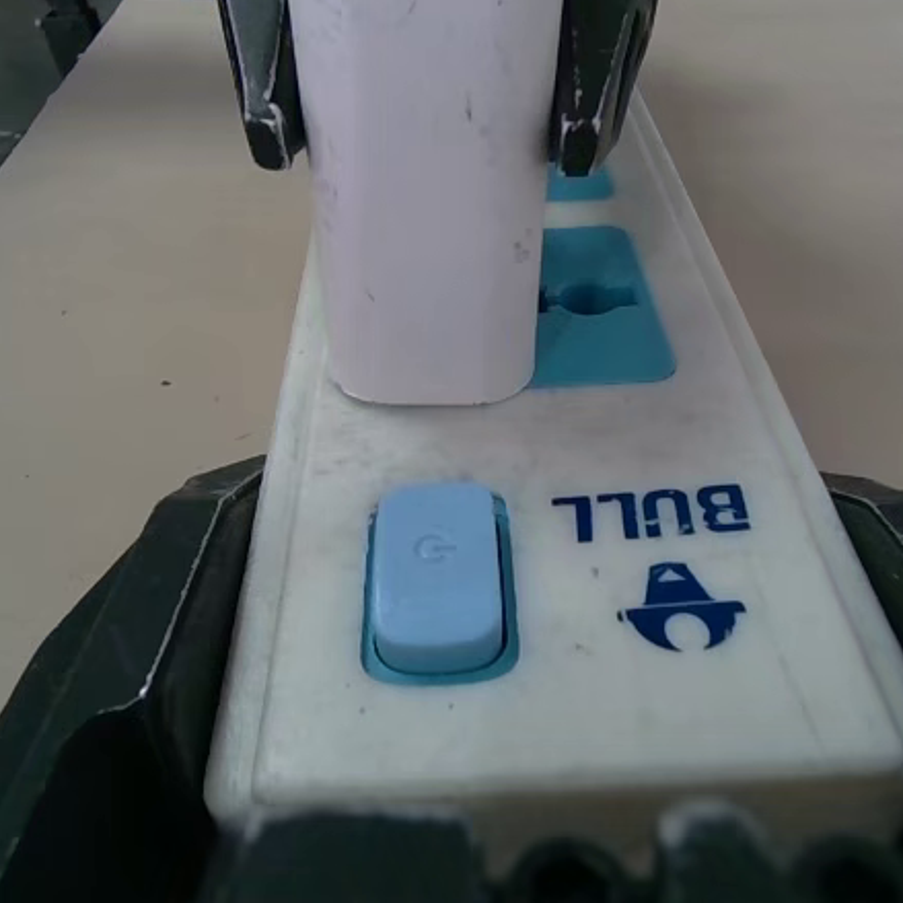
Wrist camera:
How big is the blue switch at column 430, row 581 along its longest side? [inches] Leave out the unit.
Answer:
0.7
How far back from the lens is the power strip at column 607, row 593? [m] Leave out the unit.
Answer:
0.071
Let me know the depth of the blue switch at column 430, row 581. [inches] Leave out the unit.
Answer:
2.7
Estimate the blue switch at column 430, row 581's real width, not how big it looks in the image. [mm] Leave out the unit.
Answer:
12
